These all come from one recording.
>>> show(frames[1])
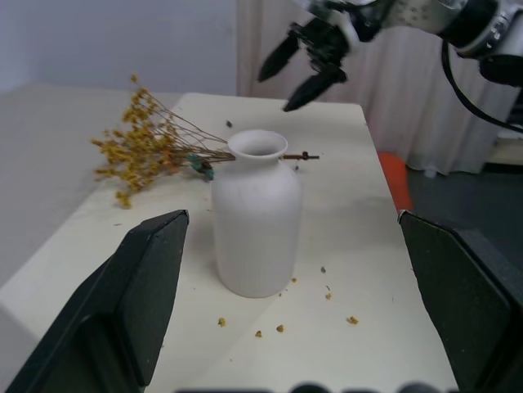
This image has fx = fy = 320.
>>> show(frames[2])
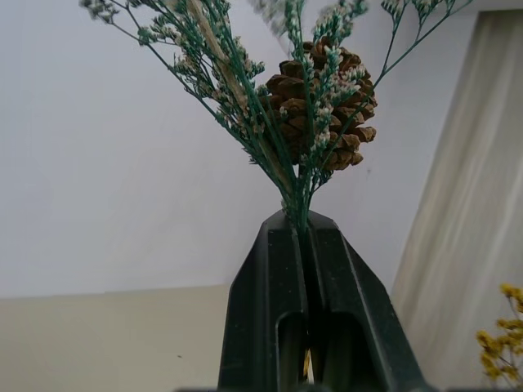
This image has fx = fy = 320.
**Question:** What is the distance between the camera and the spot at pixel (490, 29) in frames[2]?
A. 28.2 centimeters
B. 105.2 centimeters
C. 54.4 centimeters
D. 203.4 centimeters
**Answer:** B

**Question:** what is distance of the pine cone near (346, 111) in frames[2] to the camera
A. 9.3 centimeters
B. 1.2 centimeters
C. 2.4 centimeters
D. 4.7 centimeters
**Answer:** A

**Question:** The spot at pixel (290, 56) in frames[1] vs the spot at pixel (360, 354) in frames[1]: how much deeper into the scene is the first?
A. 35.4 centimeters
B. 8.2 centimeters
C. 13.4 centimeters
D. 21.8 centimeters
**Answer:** C

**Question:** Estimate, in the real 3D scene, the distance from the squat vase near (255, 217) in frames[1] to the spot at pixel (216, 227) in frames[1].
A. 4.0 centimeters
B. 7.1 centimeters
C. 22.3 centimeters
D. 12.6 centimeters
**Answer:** A

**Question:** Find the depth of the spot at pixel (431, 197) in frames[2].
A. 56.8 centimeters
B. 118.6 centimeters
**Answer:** B

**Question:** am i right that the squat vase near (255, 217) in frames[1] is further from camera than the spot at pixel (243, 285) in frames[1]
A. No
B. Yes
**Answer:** A

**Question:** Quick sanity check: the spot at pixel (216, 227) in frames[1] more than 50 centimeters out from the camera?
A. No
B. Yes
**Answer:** A

